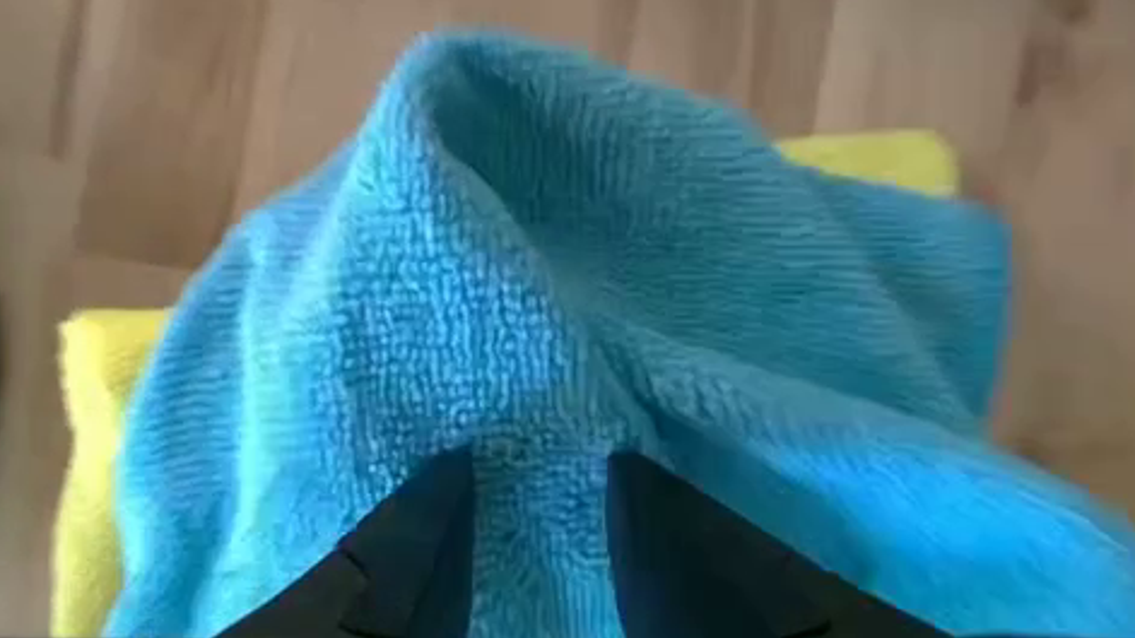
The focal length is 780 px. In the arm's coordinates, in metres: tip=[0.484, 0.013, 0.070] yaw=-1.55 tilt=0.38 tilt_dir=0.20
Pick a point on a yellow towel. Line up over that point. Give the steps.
Yellow towel: pixel (902, 157)
Where the gripper would land: (550, 492)
Error right in the image ≈ 0.073 m
Error up in the image ≈ 0.061 m
Image right, in the arm's axes = (cos(yaw), sin(yaw)) = (cos(-1.55), sin(-1.55)) = (0.021, -1.000)
Image up, in the arm's axes = (-sin(yaw), cos(yaw)) = (1.000, 0.021)
Move = error right × image right + error up × image up = 0.073 × (0.021, -1.000) + 0.061 × (1.000, 0.021) = (0.063, -0.072) m
Goal = tip + move = (0.484, 0.013) + (0.063, -0.072) = (0.547, -0.059) m
Distance to move = √(0.063² + (-0.072)²) = 0.096 m
Lined up already (within 0.02 m)? 0.096 ≥ 0.02, so no
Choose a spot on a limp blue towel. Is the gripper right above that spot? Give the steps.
Limp blue towel: pixel (555, 285)
Where the gripper would land: (550, 492)
Error right in the image ≈ 0.001 m
Error up in the image ≈ 0.029 m
Image right, in the arm's axes = (cos(yaw), sin(yaw)) = (cos(-1.55), sin(-1.55)) = (0.021, -1.000)
Image up, in the arm's axes = (-sin(yaw), cos(yaw)) = (1.000, 0.021)
Move = error right × image right + error up × image up = 0.001 × (0.021, -1.000) + 0.029 × (1.000, 0.021) = (0.029, 0.000) m
Goal = tip + move = (0.484, 0.013) + (0.029, 0.000) = (0.513, 0.013) m
Distance to move = √(0.029² + 0.000²) = 0.029 m
Lined up (within 0.02 m)? 0.029 ≥ 0.02, so no
